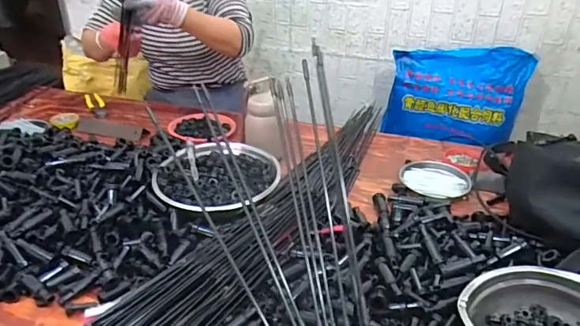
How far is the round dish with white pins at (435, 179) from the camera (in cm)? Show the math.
Edges: (399, 172), (471, 188)
Real size ~ 15.0 cm
Size in the image = sqrt((471 - 399)**2 + (188 - 172)**2) = 74 px
Focal length ~ 450 px
Depth = focal length * real size / size in the image = 450 * 15.0 / 74 = 91.2 cm
